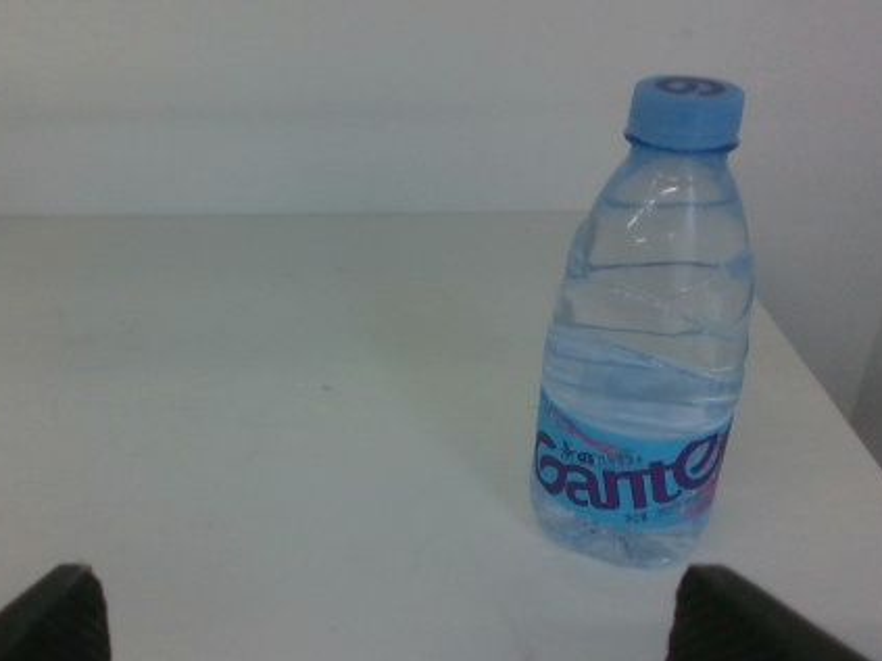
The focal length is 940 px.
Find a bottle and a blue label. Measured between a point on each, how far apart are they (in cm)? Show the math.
Bottle: at (649, 324), depth ≈ 29.2 cm
Blue label: at (637, 482), depth ≈ 31.5 cm
Offset in the image plane ≈ 5.2 cm
Depth offset = 31.5 − 29.2 = 2.3 cm
Distance = √(offset in the image plane² + depth offset²) = √(5.2² + 2.3²) = 5.7 cm
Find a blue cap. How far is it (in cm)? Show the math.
Pixel: (687, 107)
Edges: (631, 106), (739, 120)
Size in the image = √((739 − 631)² + (120 − 106)²) = 109 px
True size ≈ 2.9 cm
Depth = focal length × true size / size in the image = 940 × 2.9 / 109 = 25.0 cm
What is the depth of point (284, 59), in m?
0.592
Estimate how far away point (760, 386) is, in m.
0.456
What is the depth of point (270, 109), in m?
0.608
